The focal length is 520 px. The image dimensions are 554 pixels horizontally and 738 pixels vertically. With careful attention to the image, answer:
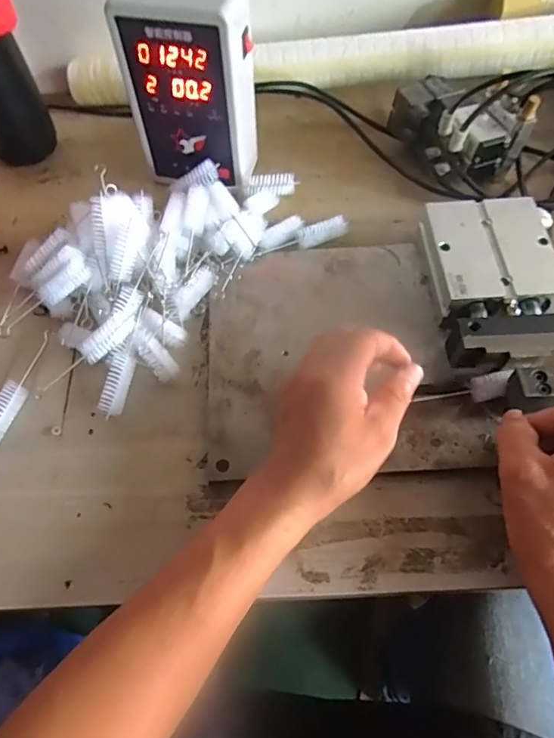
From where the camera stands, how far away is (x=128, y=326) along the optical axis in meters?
0.44

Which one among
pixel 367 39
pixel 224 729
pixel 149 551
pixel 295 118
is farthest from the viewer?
pixel 295 118

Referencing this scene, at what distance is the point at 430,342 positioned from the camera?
1.471 ft

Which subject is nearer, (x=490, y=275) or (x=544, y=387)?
(x=544, y=387)

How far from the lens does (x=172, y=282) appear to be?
1.505ft

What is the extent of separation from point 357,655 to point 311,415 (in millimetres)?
800

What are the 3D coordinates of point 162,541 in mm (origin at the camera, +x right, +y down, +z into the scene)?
(-84, 127, 374)

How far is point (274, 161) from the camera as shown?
598 millimetres

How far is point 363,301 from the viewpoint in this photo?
1.550 ft

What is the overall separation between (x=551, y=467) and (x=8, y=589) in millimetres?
376

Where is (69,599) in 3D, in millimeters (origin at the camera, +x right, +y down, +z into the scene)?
(-147, 163, 358)

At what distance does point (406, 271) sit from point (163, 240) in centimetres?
22.6

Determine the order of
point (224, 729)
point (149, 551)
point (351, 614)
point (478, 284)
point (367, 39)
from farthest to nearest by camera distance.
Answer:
point (351, 614) > point (367, 39) > point (224, 729) > point (478, 284) > point (149, 551)

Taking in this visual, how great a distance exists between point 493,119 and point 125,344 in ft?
1.38

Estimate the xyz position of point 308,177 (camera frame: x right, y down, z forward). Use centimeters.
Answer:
(3.5, -21.6, 58.6)

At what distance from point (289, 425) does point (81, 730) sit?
0.21 meters

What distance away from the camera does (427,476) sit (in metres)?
0.40

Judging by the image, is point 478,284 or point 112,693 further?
point 478,284

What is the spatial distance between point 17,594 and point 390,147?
0.55 m

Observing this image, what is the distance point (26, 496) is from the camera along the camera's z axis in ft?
1.29

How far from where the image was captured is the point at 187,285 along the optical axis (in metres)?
0.47

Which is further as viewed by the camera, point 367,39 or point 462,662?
point 367,39

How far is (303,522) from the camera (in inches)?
13.16
